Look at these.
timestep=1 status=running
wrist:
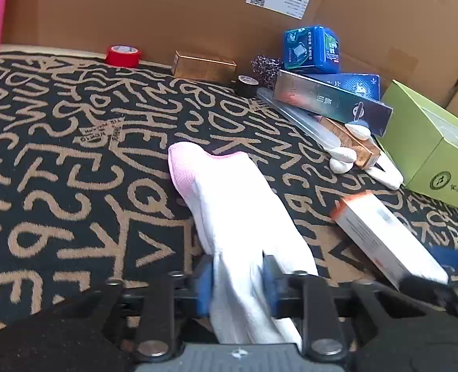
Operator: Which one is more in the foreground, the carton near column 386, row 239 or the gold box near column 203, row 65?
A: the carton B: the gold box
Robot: A
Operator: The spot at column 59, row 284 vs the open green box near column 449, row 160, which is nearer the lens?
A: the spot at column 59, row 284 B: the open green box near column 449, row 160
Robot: A
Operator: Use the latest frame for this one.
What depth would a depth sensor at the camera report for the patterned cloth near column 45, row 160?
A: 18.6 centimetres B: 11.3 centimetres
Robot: A
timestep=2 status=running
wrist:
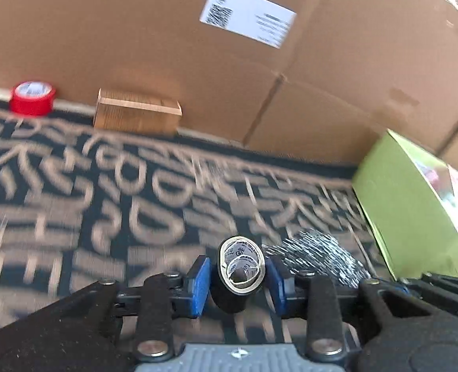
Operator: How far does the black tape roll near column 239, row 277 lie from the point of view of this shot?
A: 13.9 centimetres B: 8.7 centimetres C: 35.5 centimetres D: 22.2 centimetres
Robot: A
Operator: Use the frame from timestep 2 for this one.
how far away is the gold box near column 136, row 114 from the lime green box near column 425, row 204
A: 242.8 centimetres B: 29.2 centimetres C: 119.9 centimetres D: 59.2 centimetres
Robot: B
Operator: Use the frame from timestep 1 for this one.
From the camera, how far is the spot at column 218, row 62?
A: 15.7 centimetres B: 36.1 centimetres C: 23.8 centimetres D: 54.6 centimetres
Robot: B
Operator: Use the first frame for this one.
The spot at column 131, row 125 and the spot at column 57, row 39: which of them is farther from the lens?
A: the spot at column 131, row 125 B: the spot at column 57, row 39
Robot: B
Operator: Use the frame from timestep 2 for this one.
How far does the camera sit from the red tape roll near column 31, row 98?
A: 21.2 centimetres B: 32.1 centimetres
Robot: A
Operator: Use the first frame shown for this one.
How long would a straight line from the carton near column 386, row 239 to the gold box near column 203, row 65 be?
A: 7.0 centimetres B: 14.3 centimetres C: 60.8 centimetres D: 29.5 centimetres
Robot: D
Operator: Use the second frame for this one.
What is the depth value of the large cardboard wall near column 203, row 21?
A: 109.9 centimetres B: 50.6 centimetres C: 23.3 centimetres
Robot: C
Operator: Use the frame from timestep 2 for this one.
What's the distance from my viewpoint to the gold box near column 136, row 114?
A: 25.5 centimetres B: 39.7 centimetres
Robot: A
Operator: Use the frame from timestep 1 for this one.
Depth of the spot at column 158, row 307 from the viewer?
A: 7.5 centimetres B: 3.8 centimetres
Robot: A
